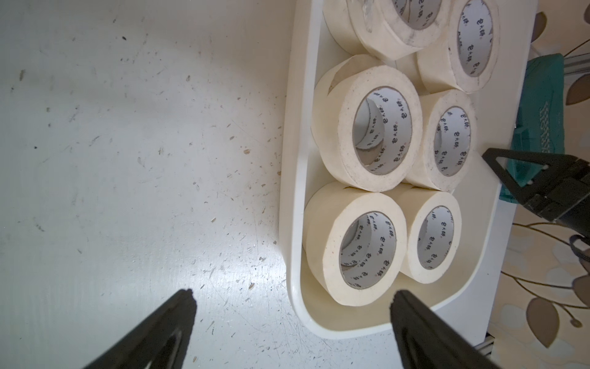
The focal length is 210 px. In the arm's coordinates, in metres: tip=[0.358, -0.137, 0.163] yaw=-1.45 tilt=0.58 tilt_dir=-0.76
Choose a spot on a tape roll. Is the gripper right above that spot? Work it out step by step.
Tape roll: at (355, 237)
Where the gripper would land: (233, 218)
Error right in the image ≈ 0.170 m
Error up in the image ≈ -0.046 m
Image right, in the arm's axes = (cos(yaw), sin(yaw)) = (cos(-1.45), sin(-1.45)) = (0.121, -0.993)
Image up, in the arm's axes = (-sin(yaw), cos(yaw)) = (0.993, 0.121)
Move = error right * image right + error up * image up = 0.170 * (0.121, -0.993) + (-0.046) * (0.993, 0.121) = (-0.025, -0.174) m
Target = tip + move = (0.358, -0.137) + (-0.025, -0.174) = (0.333, -0.311) m
Length of the move = sqrt((-0.025)^2 + (-0.174)^2) = 0.176 m
Lined up (within 0.02 m)? 0.176 >= 0.02, so no
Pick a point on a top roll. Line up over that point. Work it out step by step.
Top roll: at (396, 27)
Where the gripper would land: (233, 218)
Error right in the image ≈ 0.139 m
Error up in the image ≈ 0.175 m
Image right, in the arm's axes = (cos(yaw), sin(yaw)) = (cos(-1.45), sin(-1.45)) = (0.121, -0.993)
Image up, in the arm's axes = (-sin(yaw), cos(yaw)) = (0.993, 0.121)
Move = error right * image right + error up * image up = 0.139 * (0.121, -0.993) + 0.175 * (0.993, 0.121) = (0.191, -0.117) m
Target = tip + move = (0.358, -0.137) + (0.191, -0.117) = (0.549, -0.254) m
Length of the move = sqrt(0.191^2 + (-0.117)^2) = 0.224 m
Already lined up (within 0.02 m)? 0.224 >= 0.02, so no
